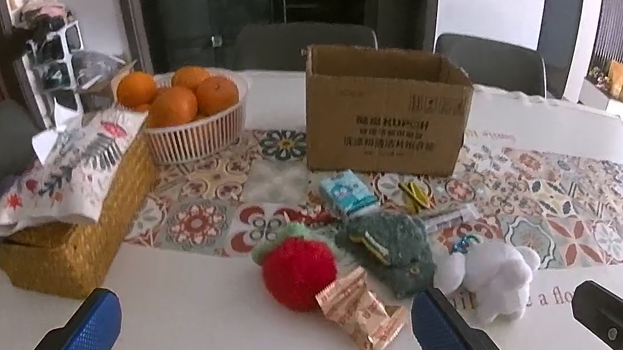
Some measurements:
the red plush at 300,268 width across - 6.4 centimeters
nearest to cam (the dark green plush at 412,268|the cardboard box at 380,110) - the dark green plush
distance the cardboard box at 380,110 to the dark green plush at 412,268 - 21.3 centimeters
